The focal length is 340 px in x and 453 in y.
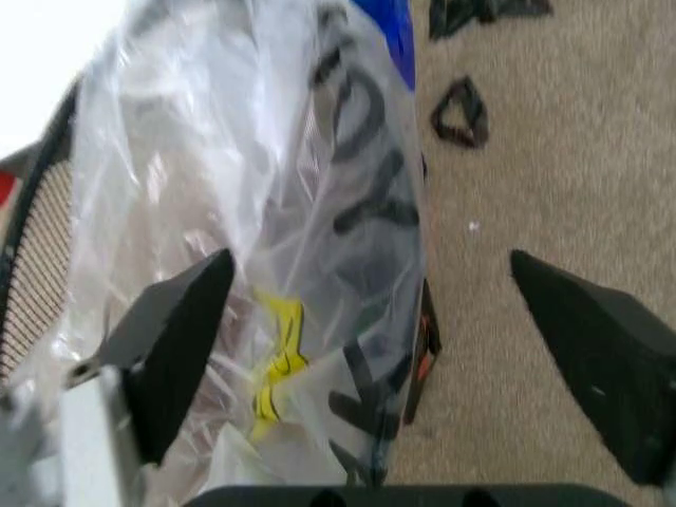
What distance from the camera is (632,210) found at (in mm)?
306

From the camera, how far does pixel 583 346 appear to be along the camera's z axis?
9.0 centimetres

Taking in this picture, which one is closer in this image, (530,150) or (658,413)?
(658,413)

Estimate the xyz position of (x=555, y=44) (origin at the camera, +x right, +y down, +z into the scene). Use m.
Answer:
(0.234, -0.168, 0.359)

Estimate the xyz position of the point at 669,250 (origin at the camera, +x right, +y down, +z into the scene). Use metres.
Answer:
(0.287, -0.004, 0.291)

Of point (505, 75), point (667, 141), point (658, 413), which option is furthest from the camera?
point (505, 75)

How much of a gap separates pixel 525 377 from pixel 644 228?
0.14 meters

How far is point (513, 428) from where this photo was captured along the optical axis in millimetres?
310

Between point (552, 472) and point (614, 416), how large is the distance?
0.27 meters

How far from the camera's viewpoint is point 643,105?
0.32m

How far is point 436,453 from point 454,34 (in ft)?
1.15

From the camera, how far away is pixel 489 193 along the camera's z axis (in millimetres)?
357

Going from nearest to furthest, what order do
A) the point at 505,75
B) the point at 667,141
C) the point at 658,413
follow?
the point at 658,413 < the point at 667,141 < the point at 505,75

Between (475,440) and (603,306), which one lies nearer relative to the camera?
(603,306)

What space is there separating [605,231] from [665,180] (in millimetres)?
57

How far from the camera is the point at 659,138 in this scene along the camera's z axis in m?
0.31

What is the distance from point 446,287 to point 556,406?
123 mm

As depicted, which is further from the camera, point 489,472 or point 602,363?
point 489,472

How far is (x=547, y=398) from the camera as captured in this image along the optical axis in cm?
30.4

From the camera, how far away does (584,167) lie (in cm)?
32.7

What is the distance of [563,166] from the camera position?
0.34 meters

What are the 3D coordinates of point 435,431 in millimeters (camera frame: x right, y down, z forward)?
(100, 128, 334)

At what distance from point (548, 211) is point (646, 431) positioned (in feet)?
0.99
